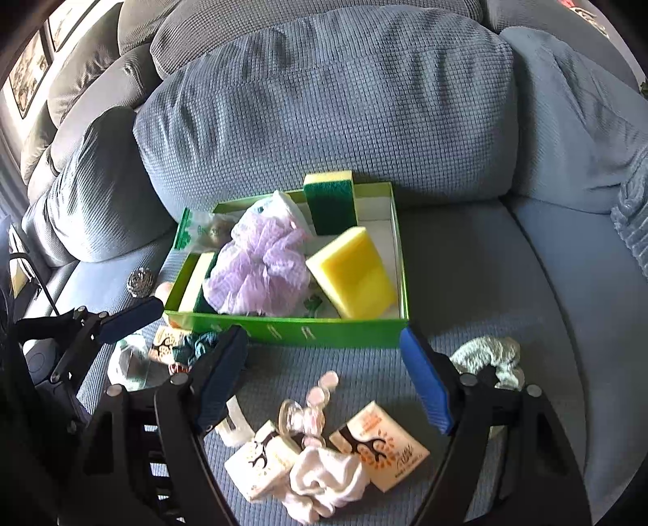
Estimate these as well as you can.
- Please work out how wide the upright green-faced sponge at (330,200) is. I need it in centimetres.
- 6.2 centimetres
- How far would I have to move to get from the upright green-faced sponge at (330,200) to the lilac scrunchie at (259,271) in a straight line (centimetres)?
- 13.7 centimetres
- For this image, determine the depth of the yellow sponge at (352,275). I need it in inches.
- 9.2 inches
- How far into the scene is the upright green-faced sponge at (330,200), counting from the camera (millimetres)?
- 319 millimetres
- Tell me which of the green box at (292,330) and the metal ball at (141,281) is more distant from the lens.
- the metal ball
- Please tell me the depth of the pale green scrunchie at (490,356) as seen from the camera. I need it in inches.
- 7.5 inches
